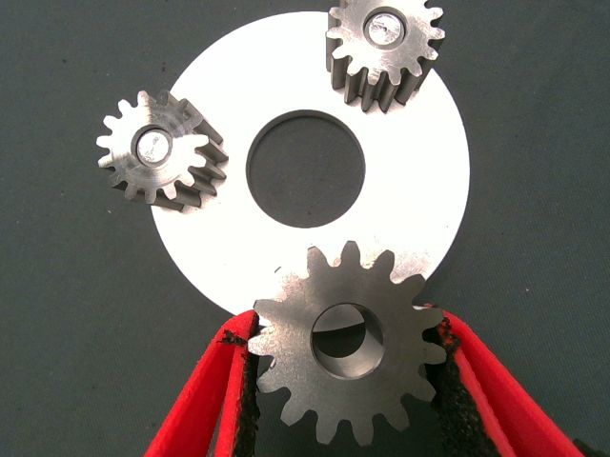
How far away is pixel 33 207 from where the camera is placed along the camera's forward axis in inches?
6.75

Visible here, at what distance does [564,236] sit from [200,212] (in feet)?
0.525

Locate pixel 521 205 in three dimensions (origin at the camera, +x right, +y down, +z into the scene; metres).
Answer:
(0.093, -0.008, 0.161)

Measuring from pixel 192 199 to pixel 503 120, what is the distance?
14.0cm

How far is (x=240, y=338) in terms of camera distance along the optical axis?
0.078 metres

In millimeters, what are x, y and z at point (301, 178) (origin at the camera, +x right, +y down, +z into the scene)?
(-4, -20, 164)

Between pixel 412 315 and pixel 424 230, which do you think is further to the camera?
pixel 424 230

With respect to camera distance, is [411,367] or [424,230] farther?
[424,230]

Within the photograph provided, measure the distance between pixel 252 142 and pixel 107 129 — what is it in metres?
0.071

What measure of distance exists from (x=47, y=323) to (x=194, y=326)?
0.071 metres

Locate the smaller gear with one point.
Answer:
(348, 350)

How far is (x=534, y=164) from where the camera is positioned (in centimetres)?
16.1

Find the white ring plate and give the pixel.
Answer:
(410,209)

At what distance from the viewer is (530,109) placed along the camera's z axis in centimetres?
16.3

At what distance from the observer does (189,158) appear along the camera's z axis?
13.3 cm

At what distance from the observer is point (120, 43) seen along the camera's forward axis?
173 mm

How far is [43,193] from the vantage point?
0.563 feet

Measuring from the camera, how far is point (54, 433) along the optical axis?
166 mm

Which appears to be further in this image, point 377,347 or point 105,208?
point 105,208
